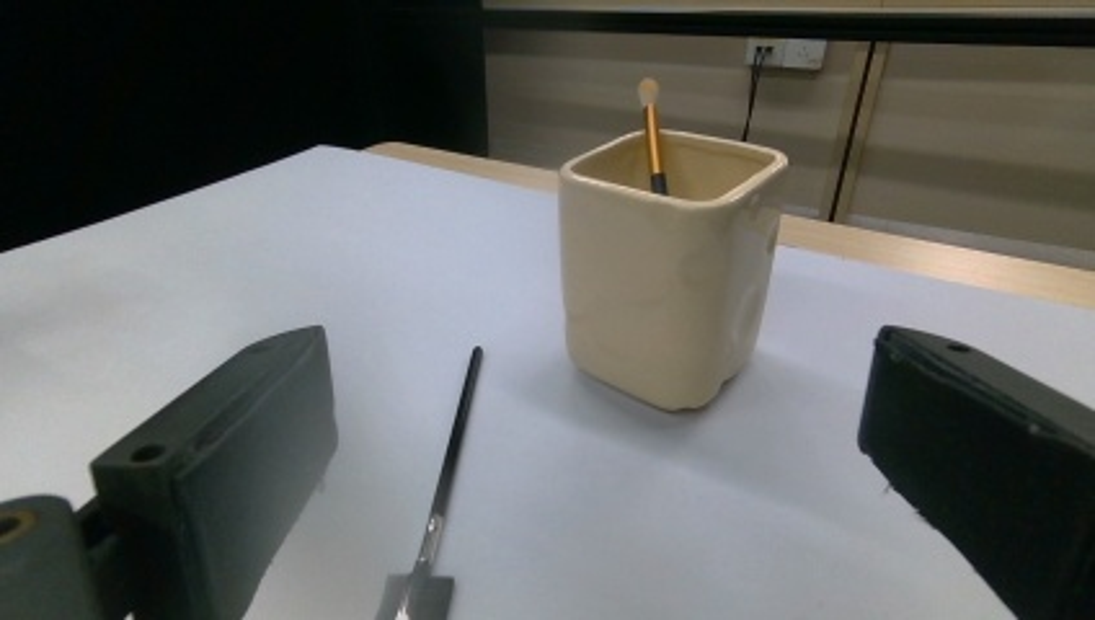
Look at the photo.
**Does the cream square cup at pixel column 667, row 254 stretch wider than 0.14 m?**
nope

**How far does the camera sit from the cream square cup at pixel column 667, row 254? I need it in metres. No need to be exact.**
0.22 m

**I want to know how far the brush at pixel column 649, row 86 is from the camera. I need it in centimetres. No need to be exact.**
28 cm

